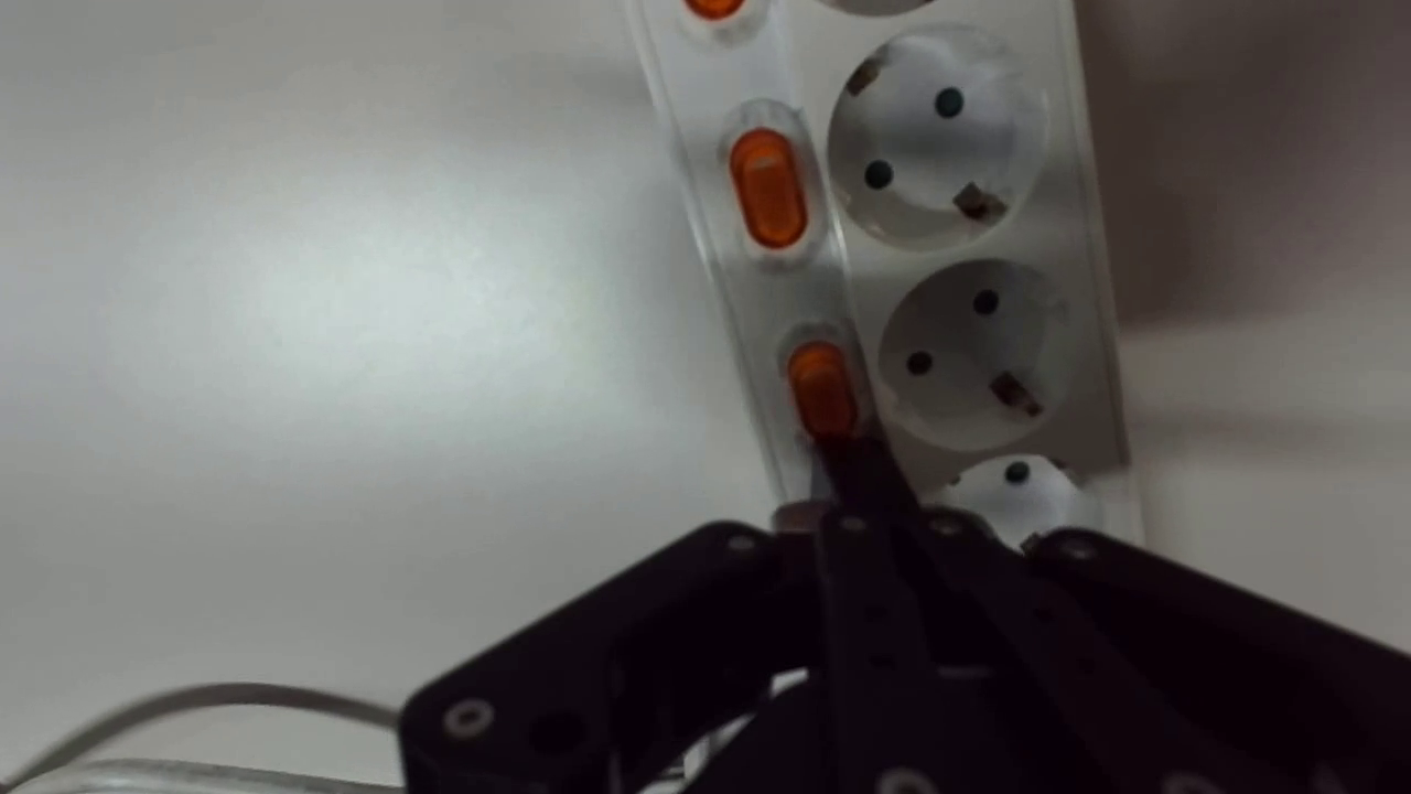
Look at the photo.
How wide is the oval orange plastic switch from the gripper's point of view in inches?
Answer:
Close to 0.5 inches.
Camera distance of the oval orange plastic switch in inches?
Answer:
That's 6.4 inches.
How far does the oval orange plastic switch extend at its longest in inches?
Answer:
Probably 0.8 inches.
